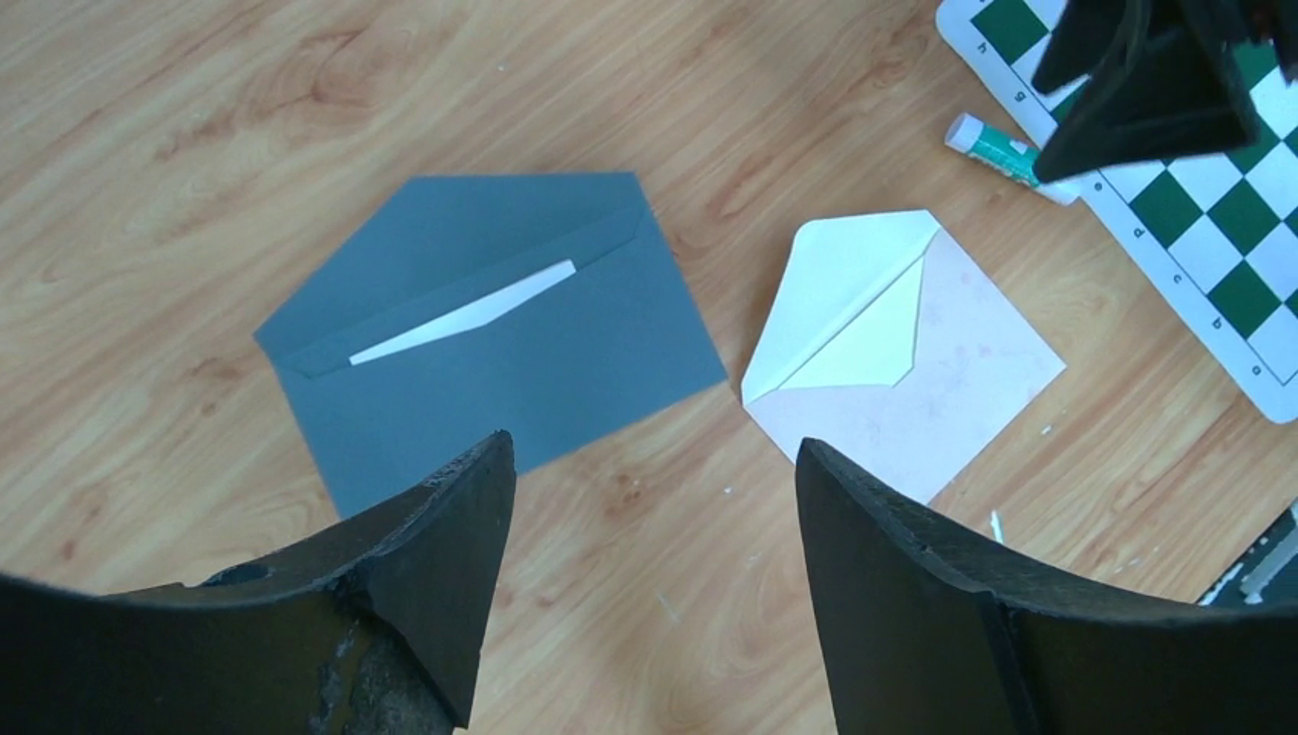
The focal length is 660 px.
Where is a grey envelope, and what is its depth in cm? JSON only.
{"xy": [505, 368], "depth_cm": 36.0}
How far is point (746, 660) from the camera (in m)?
0.364
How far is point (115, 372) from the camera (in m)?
0.342
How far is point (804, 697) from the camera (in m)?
0.366
